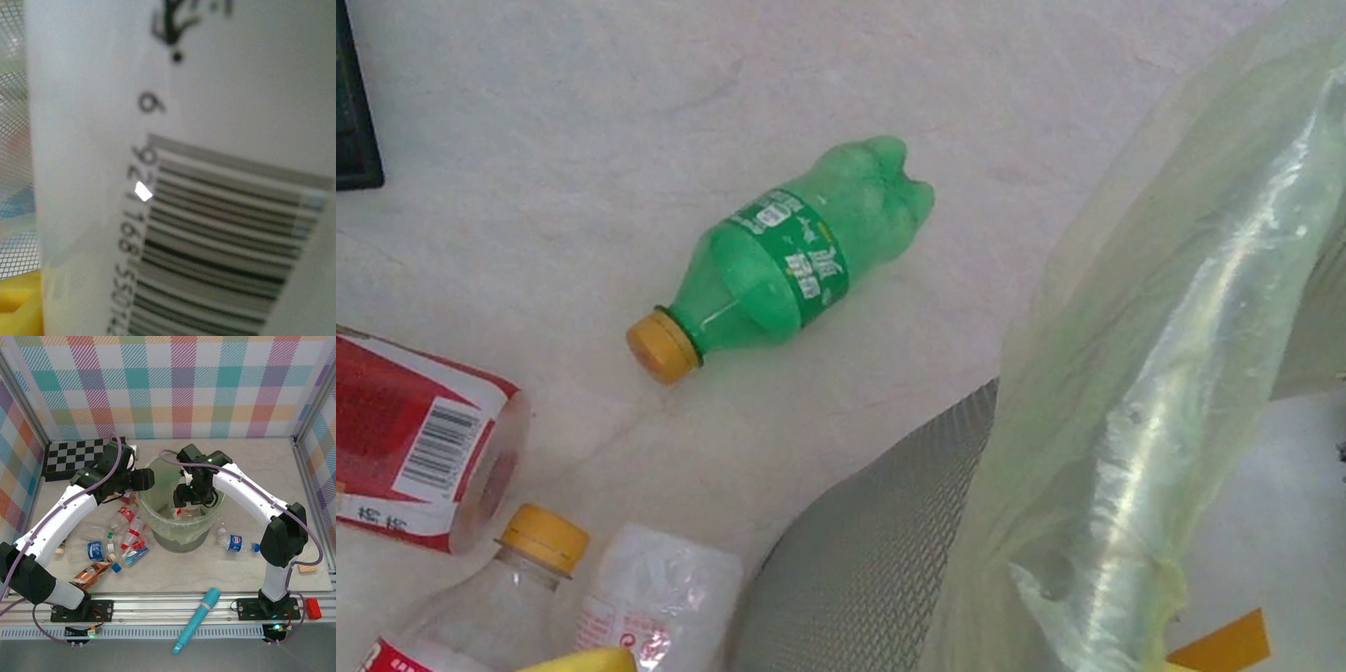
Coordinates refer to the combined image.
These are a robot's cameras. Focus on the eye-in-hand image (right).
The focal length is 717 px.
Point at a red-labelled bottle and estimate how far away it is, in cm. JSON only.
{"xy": [389, 432], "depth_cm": 23.7}
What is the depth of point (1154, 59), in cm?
50.0
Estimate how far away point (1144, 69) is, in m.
0.494
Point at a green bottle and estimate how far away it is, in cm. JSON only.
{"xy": [790, 259], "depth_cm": 30.6}
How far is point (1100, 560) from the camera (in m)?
0.061
